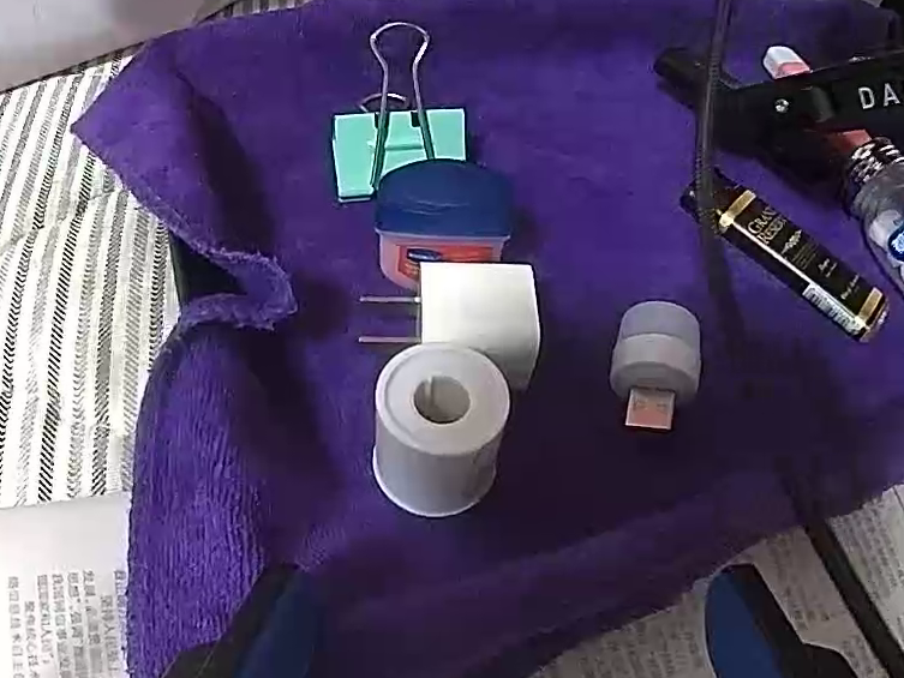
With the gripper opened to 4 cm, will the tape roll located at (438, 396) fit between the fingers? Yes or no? yes
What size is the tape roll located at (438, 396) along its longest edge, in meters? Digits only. 0.040
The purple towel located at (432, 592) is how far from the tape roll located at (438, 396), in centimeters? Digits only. 4.6
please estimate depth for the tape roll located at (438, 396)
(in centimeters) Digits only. 16.3
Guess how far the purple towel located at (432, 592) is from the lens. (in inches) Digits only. 5.3
